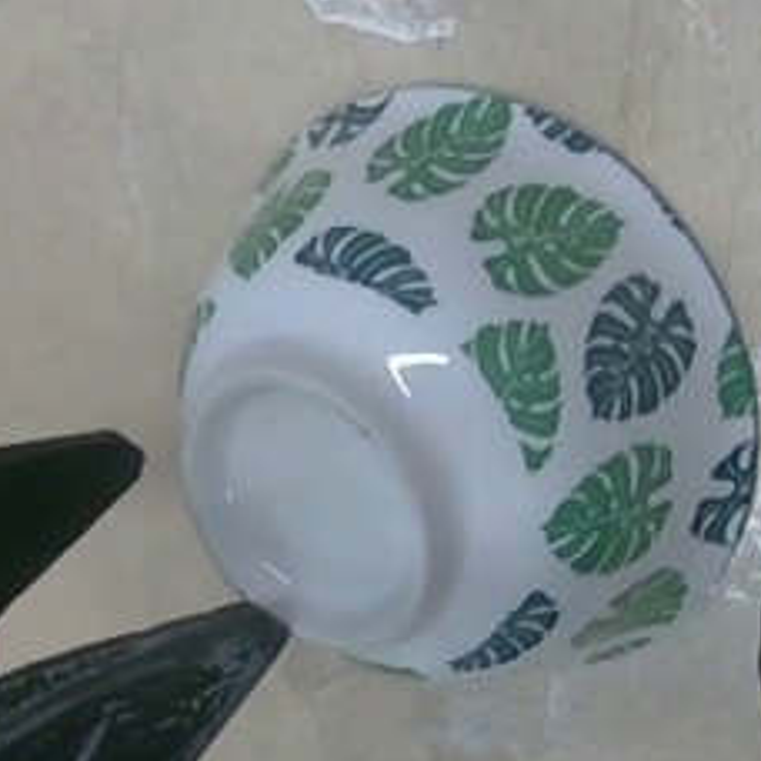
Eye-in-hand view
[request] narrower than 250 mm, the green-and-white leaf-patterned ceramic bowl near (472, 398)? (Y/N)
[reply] Y
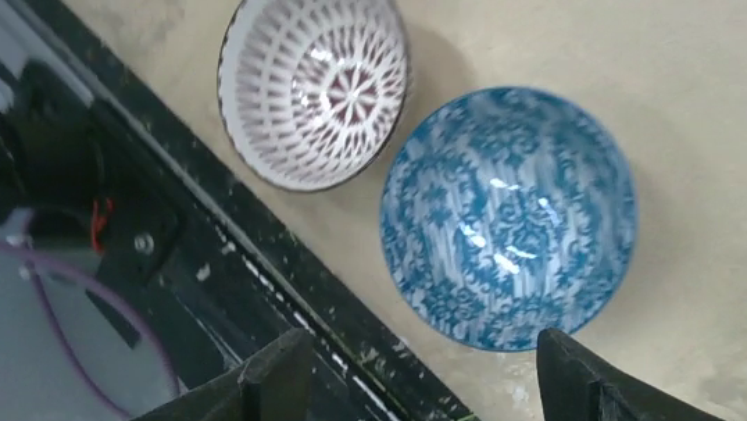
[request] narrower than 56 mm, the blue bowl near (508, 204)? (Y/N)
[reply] N
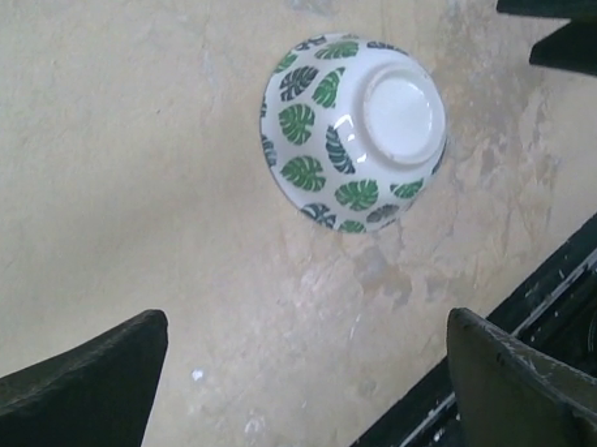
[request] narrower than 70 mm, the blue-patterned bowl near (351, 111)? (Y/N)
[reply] N
